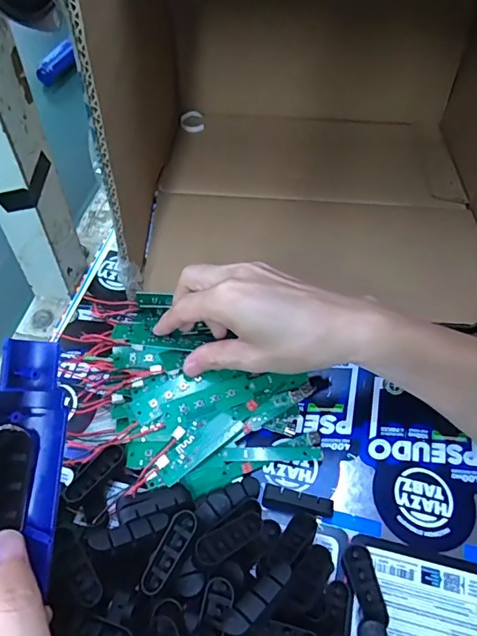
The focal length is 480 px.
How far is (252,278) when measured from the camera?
12.55 inches

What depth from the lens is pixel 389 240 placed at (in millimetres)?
508

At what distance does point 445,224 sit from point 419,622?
376 mm

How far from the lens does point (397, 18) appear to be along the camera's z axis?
50.5 cm

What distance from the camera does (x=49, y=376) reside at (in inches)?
8.74

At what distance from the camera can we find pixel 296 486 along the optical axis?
0.35m

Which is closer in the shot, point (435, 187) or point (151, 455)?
point (151, 455)

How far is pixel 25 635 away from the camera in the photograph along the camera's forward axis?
0.586ft

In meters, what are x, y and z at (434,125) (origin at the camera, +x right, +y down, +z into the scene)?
(0.252, -0.247, 0.617)

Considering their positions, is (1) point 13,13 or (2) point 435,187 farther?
(2) point 435,187

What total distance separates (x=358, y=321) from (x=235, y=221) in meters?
0.25

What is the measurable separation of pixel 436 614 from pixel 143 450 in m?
0.22

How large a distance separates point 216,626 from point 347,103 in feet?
1.94

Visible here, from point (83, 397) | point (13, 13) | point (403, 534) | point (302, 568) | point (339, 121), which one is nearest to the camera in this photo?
point (13, 13)

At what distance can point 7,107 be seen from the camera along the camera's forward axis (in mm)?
305

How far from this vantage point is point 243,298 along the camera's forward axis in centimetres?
30.9

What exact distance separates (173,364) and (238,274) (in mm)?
93

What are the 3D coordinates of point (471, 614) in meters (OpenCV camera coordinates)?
(0.146, 0.186, 0.301)

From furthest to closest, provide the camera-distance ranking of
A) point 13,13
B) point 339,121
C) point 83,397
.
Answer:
point 339,121 > point 83,397 > point 13,13

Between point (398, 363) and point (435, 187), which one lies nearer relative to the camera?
point (398, 363)

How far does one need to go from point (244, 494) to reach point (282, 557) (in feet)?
0.16

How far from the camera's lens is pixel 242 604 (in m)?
0.27

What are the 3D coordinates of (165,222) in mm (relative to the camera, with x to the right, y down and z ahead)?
(-78, -102, 515)
